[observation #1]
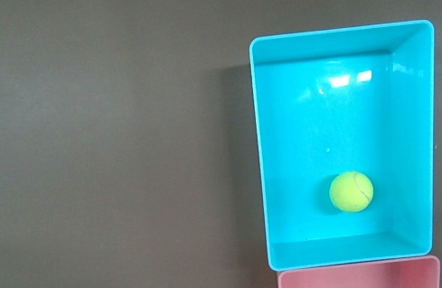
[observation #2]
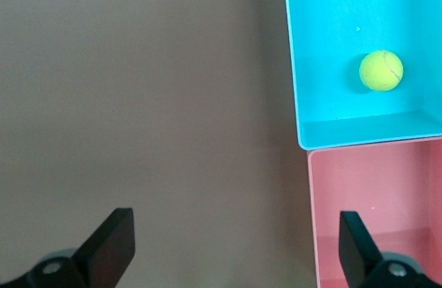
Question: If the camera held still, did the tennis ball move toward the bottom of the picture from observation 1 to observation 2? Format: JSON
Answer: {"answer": "no"}

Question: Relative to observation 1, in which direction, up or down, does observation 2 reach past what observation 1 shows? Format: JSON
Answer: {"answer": "down"}

